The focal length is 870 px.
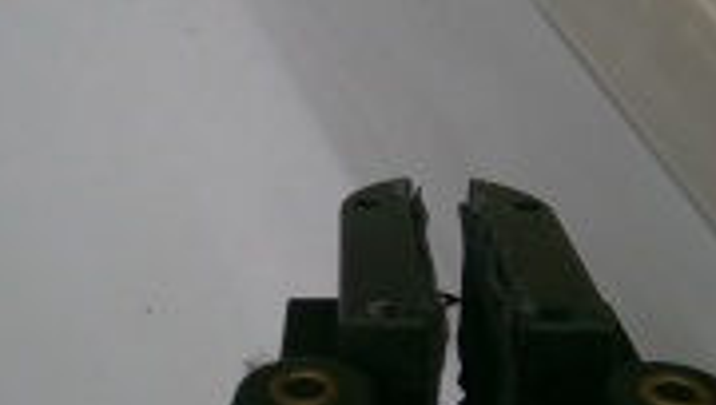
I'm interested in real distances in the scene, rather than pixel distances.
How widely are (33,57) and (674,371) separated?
0.635ft

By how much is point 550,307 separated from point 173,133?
152mm

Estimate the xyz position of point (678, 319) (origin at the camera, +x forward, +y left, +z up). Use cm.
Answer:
(18.8, -6.9, -2.5)

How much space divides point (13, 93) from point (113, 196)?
0.041 metres

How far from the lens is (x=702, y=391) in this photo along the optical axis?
0.229 feet

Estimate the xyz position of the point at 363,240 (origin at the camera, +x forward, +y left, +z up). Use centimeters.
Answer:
(9.0, -0.1, -0.4)

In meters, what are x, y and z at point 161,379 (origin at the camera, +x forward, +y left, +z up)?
(0.191, 0.043, -0.039)

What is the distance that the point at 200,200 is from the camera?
0.205 m

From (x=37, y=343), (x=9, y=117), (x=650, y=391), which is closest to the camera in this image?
(x=650, y=391)

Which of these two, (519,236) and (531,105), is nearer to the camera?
(519,236)

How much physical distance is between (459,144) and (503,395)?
132 mm

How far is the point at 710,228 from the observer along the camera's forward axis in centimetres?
19.4

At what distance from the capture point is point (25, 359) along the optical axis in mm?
195

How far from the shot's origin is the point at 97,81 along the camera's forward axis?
21.9 centimetres

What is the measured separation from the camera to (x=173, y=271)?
200mm

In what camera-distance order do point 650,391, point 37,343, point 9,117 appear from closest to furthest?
point 650,391, point 37,343, point 9,117

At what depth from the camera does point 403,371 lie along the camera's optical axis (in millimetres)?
75

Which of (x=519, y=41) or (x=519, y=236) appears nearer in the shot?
(x=519, y=236)

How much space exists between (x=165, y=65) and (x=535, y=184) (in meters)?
0.097

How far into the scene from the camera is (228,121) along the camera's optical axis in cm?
21.2

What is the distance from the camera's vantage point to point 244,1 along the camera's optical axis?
8.82 inches

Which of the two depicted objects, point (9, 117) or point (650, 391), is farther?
point (9, 117)

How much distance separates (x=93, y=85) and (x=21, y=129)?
0.068 ft
